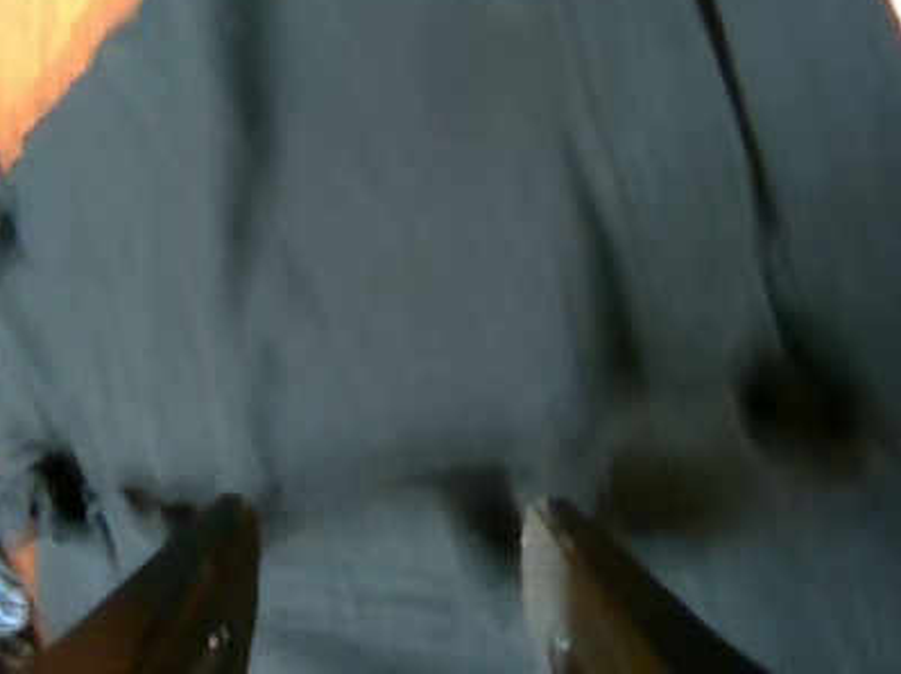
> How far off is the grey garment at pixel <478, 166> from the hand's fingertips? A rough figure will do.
7cm
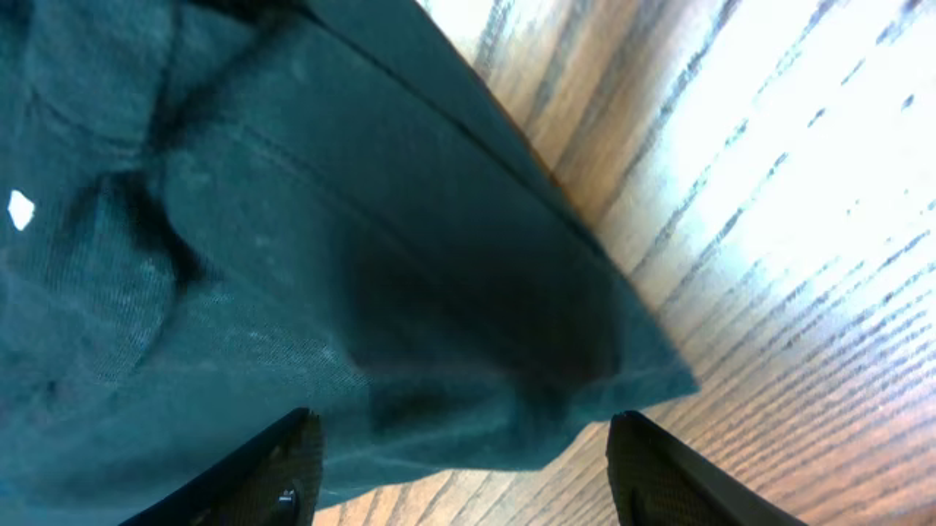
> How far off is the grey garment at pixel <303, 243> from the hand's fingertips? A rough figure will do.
5cm
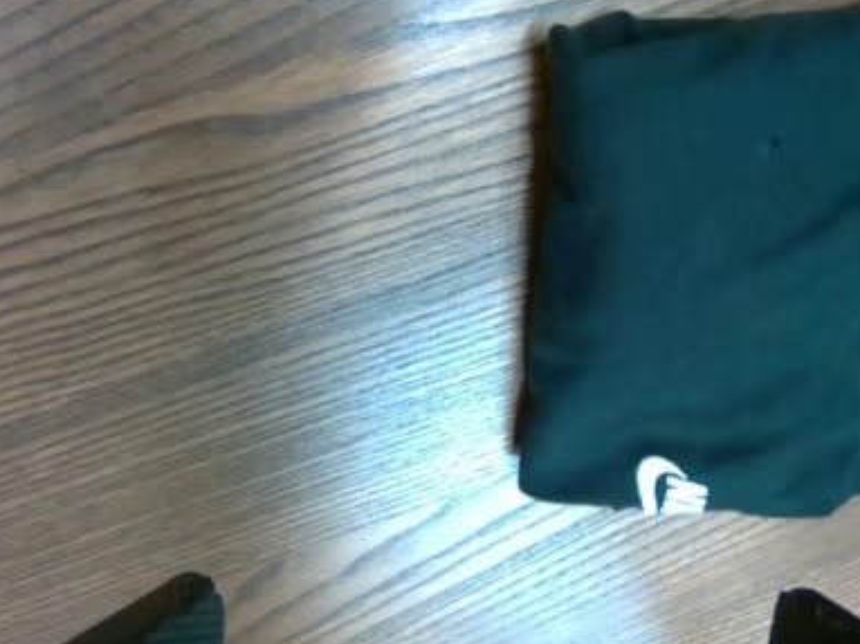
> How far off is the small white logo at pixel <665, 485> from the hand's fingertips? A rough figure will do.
19cm
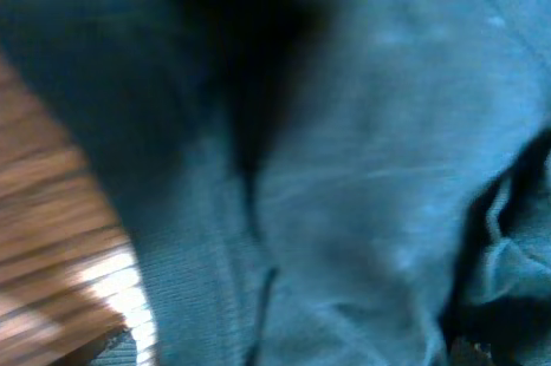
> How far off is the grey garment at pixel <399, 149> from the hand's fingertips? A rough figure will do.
6cm
